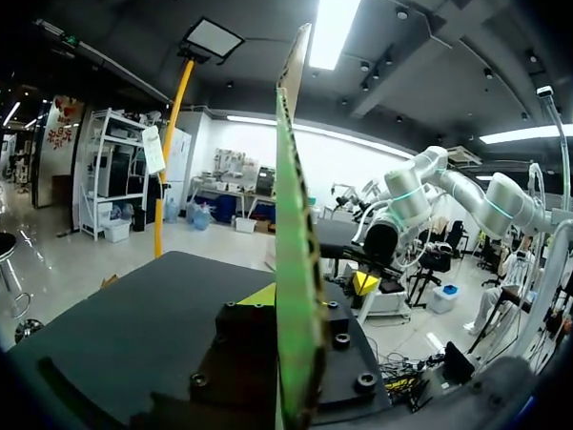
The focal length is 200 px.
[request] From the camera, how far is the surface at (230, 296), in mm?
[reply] Roughly 513 mm
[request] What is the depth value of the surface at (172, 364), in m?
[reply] Roughly 0.233 m
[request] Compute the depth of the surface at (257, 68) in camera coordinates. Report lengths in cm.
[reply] Roughly 320.6 cm
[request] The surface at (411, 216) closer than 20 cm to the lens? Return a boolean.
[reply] False
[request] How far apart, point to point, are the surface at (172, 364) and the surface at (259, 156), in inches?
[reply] Roughly 191.8 in
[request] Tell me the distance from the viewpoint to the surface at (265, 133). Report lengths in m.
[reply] Roughly 4.750 m
